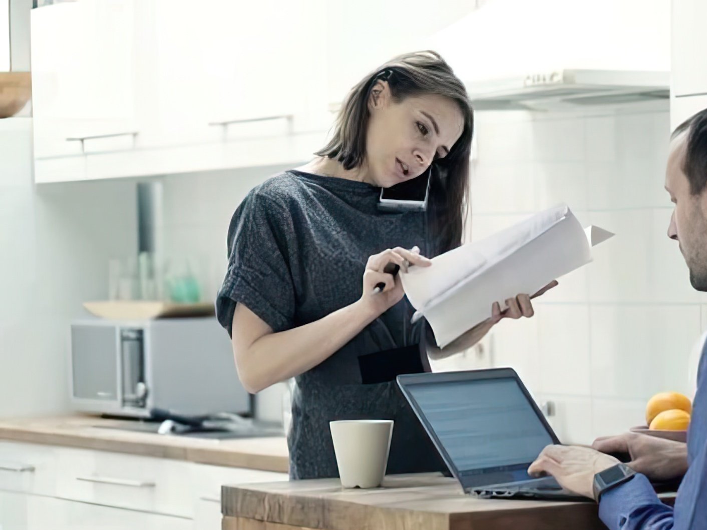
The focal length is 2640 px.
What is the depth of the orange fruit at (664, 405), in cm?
429.4
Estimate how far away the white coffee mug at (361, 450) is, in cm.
382.2
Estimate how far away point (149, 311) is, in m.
7.260
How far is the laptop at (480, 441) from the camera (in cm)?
382.1
